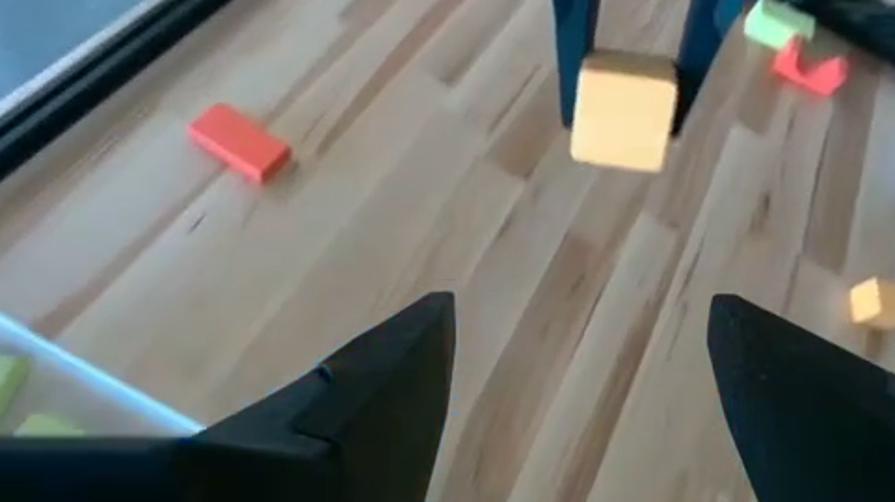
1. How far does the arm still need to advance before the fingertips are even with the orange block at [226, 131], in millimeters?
304mm.
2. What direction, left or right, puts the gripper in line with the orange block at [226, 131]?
Left.
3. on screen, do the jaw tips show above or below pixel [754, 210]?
Below.
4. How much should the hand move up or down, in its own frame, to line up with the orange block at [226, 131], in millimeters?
Down: 27mm.
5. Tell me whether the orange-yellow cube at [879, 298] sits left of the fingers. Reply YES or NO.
NO.
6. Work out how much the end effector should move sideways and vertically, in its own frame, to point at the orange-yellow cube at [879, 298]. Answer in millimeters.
Right: 256mm, then down: 163mm.
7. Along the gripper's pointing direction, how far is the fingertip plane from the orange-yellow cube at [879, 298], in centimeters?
32.4cm.
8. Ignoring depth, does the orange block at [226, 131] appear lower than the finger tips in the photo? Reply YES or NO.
NO.
